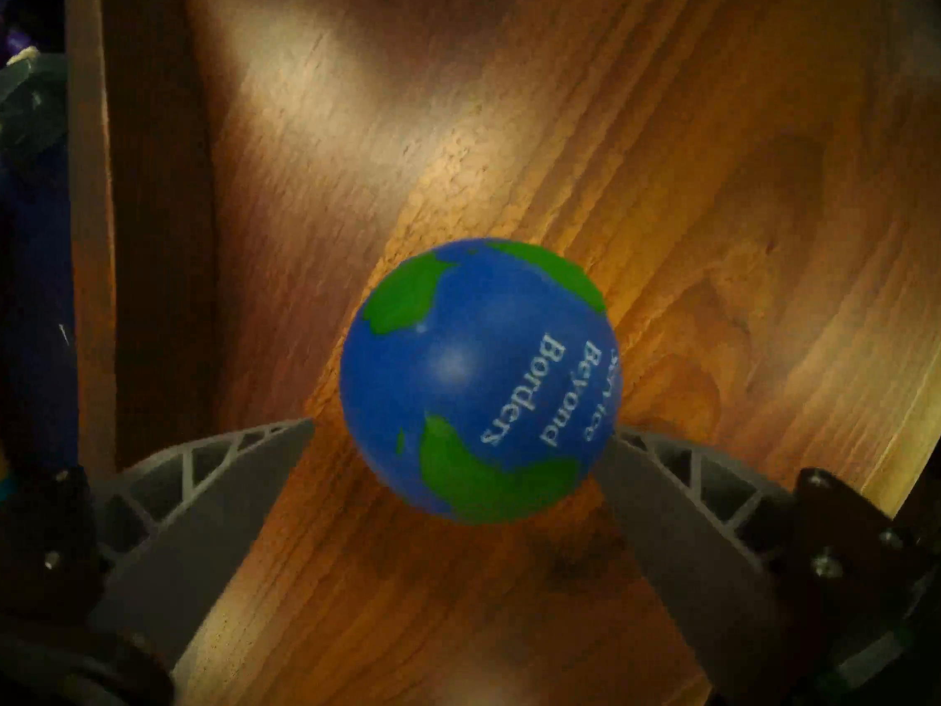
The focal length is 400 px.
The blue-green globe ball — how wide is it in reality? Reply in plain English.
In reality, the blue-green globe ball is 0.056 m wide.

